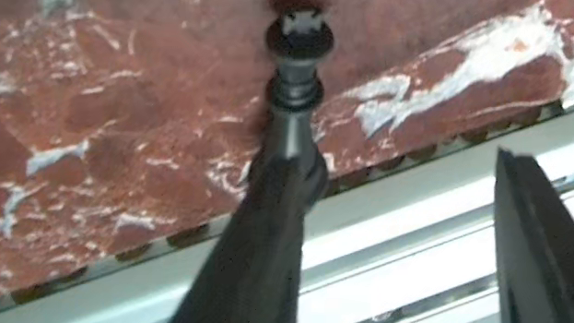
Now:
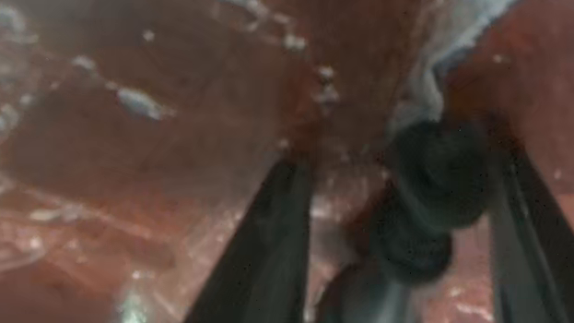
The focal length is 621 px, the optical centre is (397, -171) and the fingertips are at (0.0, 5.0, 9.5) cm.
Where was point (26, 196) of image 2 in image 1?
out of view
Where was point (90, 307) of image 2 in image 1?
out of view
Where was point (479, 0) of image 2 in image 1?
out of view
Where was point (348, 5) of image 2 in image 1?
out of view
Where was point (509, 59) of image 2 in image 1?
out of view
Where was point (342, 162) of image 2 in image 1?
[13, 38]
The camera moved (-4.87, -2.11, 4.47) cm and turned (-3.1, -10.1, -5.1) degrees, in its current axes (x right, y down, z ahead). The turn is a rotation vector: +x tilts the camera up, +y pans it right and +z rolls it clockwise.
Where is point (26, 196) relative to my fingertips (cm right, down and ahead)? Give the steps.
Match in image 1: out of view, so can't triangulate
Estimated depth: about 9.9 cm
Right of the camera: about -5.9 cm
Down from the camera: about 5.5 cm
From the fingertips = (right, down, depth) - fingertips = (-5.9, 5.5, 9.9) - (0.0, 5.0, 9.5) = (-5.9, 0.5, 0.4) cm
Between the fingers? no
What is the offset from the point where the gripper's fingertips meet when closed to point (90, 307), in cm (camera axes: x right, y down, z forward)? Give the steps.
Match in image 1: out of view, so can't triangulate
Estimated depth: about 11.4 cm
Right of the camera: about -5.7 cm
Down from the camera: about 8.2 cm
From the fingertips = (right, down, depth) - fingertips = (-5.7, 8.2, 11.4) - (0.0, 5.0, 9.5) = (-5.7, 3.2, 1.9) cm
Between the fingers? no
